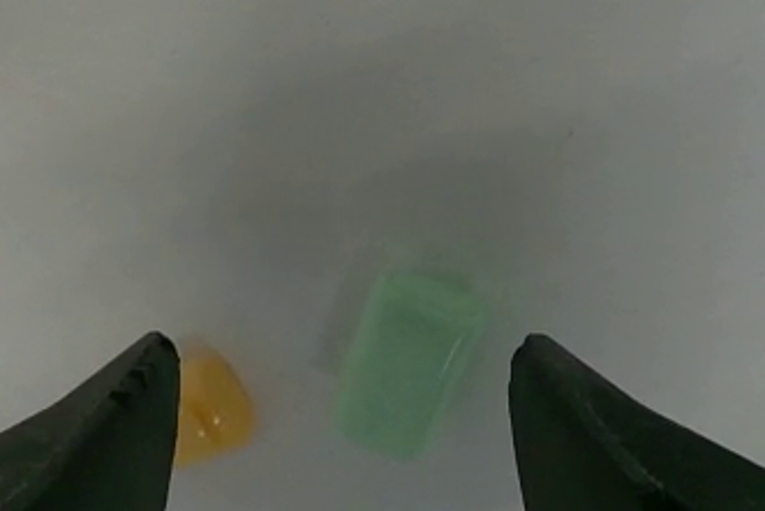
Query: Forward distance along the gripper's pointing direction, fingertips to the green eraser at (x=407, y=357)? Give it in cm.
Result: ~3.0 cm
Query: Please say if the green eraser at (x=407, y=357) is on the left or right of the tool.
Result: right
